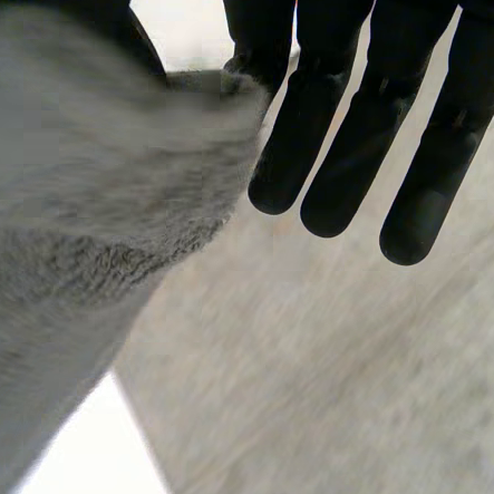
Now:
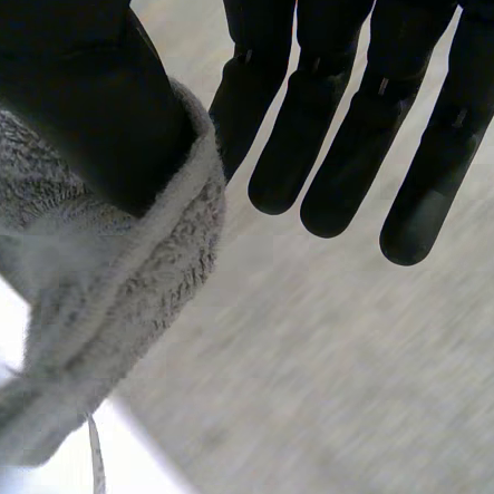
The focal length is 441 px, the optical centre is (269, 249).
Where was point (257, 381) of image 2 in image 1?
out of view
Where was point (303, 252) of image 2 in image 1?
[388, 442]
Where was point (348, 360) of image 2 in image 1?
out of view
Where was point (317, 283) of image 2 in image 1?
[399, 477]
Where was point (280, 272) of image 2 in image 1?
[364, 458]
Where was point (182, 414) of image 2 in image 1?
out of view
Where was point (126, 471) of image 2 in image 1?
out of view
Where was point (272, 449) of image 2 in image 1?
out of view
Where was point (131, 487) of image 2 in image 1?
out of view
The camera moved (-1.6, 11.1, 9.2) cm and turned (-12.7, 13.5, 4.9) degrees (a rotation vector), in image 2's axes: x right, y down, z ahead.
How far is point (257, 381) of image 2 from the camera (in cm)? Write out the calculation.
Match in image 1: out of view, so can't triangulate
Depth ≈ 56.1 cm
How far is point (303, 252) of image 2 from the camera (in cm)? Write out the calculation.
Match in image 1: (388, 442)
Lens distortion: small
Corrected for the turn = (388, 442) rotated by (12.7, -13.5, -4.9) degrees = (287, 324)
Shift in y = 324 - 252 = 72 px
Pixels from centre = 324 - 249 = 75 px
Depth = (focal length * move down - pixels from centre * move ahead) / shift = (441 * 11.1 - 75 * 9.2) / 72 = (4895.1 - 690) / 72 = 4205.1 / 72 = 58.4 cm
